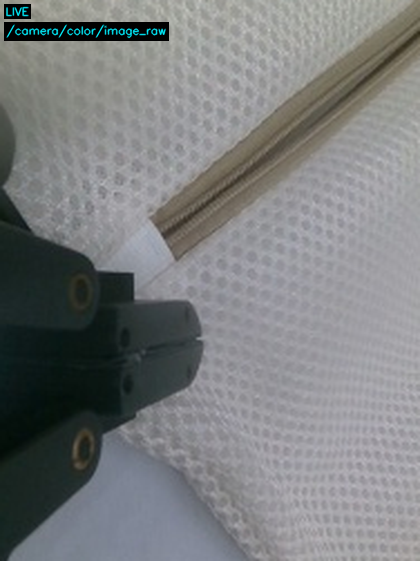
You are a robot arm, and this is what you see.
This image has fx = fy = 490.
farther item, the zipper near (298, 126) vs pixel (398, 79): pixel (398, 79)
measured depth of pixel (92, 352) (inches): 2.9
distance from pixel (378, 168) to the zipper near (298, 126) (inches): 1.2
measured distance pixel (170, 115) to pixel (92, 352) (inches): 2.0
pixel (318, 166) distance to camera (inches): 5.0
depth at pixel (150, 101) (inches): 3.8
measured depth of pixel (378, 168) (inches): 5.5
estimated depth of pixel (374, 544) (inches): 5.7
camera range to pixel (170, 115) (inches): 3.8
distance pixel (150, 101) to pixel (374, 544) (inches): 5.5
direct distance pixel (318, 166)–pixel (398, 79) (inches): 2.2
